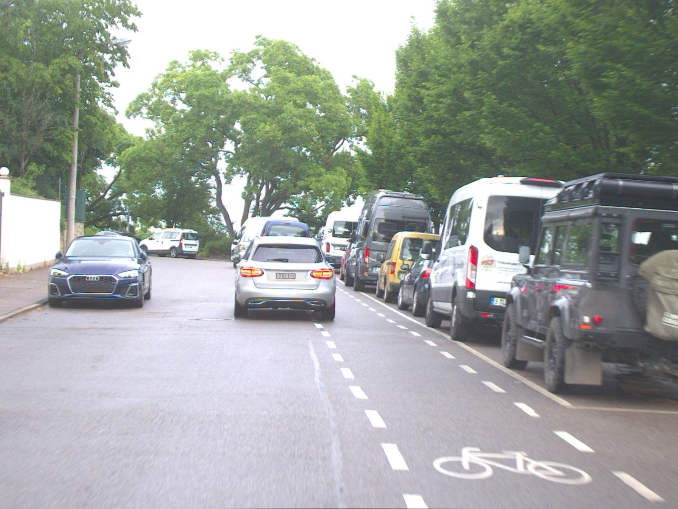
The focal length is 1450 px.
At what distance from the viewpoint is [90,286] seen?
27.6 metres

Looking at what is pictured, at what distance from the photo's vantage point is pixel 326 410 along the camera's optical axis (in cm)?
1238

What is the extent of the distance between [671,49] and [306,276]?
995 cm

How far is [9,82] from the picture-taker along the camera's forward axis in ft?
174

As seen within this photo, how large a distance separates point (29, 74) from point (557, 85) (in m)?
32.8

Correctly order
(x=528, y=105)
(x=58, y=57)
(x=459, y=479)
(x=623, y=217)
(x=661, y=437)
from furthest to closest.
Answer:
(x=58, y=57) > (x=528, y=105) > (x=623, y=217) > (x=661, y=437) > (x=459, y=479)

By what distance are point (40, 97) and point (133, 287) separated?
1058 inches

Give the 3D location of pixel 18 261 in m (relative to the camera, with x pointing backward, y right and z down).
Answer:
(-40.88, -9.02, 0.18)

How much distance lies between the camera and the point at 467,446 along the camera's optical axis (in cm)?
1073

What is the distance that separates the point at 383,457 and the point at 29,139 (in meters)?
45.1

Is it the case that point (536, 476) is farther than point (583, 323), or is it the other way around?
point (583, 323)

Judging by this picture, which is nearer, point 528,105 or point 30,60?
point 528,105

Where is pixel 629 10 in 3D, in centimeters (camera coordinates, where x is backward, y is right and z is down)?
(-1585, 318, -265)

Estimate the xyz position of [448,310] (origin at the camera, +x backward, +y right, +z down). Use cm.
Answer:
(-2515, 189, 97)

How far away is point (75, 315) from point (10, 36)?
32.9 meters

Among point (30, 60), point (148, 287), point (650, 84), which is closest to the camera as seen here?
point (650, 84)

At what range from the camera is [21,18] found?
54417 mm

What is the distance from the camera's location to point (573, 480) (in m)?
9.45

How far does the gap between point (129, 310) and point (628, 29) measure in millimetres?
13826

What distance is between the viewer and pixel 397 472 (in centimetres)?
929

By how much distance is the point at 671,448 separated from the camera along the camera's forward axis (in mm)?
11358

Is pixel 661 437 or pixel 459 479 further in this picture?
pixel 661 437

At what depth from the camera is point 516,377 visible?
1664 centimetres
